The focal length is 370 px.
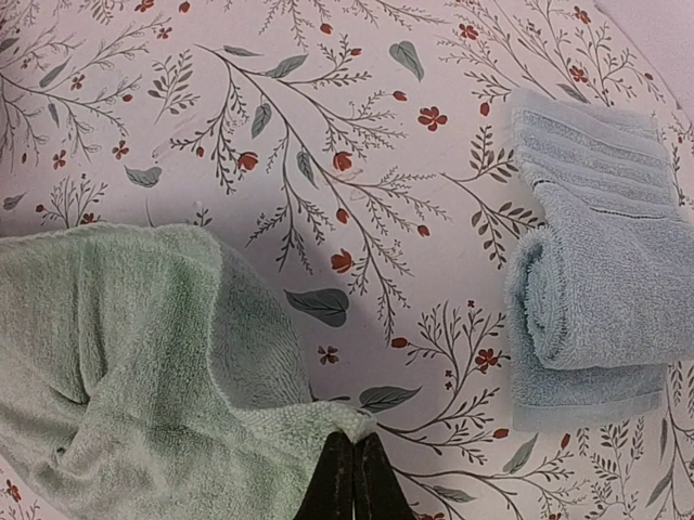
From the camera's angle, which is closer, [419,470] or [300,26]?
[419,470]

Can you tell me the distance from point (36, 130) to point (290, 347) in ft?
0.808

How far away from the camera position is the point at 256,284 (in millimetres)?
190

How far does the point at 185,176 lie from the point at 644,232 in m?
0.279

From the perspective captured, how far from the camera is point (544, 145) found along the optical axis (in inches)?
7.56

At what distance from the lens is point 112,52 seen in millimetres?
203

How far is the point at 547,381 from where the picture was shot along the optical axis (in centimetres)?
17.3

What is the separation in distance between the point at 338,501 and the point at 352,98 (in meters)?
0.200

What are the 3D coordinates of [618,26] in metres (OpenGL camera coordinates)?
(0.242, 0.208, -0.224)

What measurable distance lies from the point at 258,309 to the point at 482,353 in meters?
0.124

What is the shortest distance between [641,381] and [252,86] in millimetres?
319

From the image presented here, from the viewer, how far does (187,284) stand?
19.0cm

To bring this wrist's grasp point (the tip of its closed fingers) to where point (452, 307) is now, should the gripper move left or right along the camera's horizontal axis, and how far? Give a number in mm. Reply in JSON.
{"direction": "right", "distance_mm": 55}

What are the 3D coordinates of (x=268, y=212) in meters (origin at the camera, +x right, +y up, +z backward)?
(-0.043, 0.024, -0.194)

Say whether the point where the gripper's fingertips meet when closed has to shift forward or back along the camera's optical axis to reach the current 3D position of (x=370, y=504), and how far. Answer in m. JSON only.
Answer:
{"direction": "back", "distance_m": 0.032}

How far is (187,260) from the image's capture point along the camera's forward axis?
191mm

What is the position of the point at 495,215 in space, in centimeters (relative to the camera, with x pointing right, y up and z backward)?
(8.3, 2.4, -19.9)

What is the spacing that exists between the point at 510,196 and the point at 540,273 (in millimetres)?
53

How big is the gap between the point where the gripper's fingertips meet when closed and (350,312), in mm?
100

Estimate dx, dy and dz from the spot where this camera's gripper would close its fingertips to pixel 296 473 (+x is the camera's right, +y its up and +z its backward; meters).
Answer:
(-0.031, -0.071, -0.091)

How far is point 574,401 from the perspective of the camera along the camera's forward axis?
175 millimetres

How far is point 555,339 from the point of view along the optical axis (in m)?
0.152

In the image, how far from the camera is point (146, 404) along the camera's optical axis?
180mm
